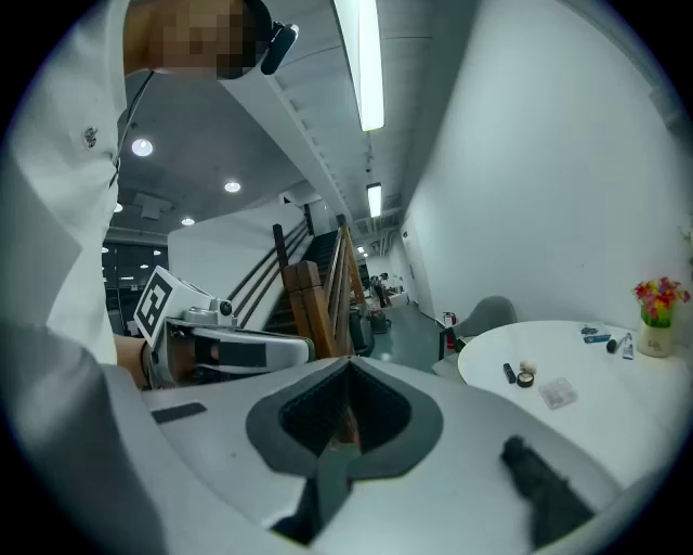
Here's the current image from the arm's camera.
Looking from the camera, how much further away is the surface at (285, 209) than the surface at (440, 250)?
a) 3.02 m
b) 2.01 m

b

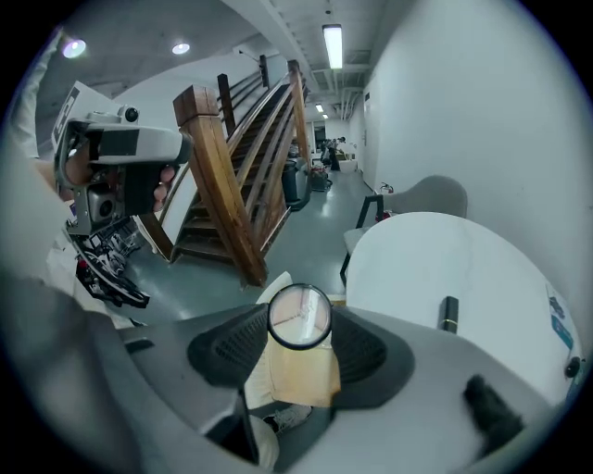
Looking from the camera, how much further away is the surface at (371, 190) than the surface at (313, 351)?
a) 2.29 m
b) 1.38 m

a

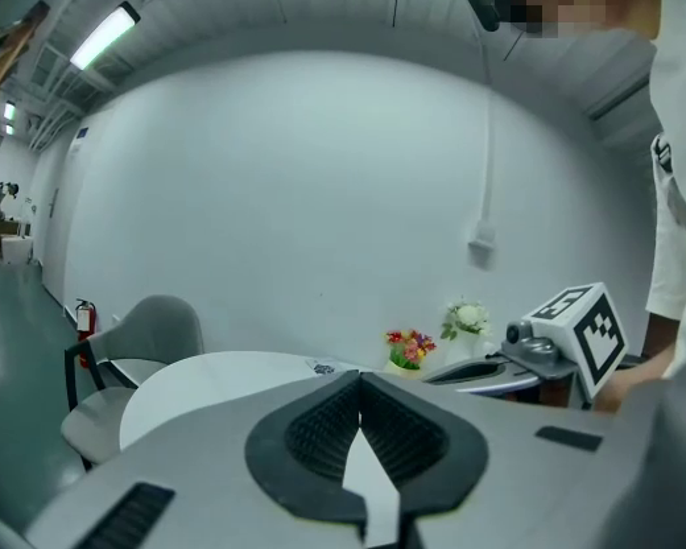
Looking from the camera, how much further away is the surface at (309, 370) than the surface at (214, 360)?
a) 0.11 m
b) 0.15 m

a

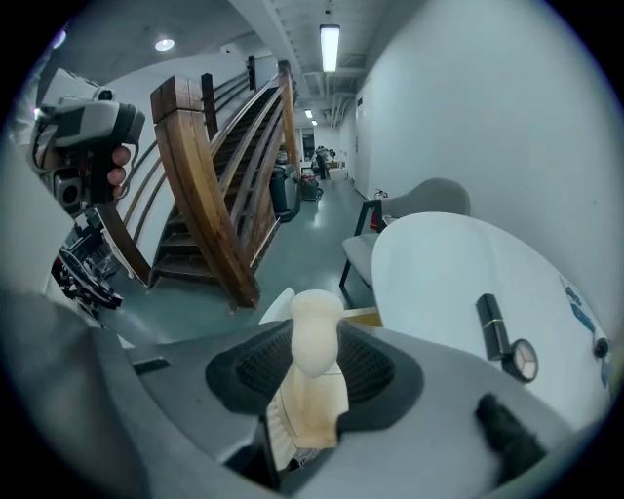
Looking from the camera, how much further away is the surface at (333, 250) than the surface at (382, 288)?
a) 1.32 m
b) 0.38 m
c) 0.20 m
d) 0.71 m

a

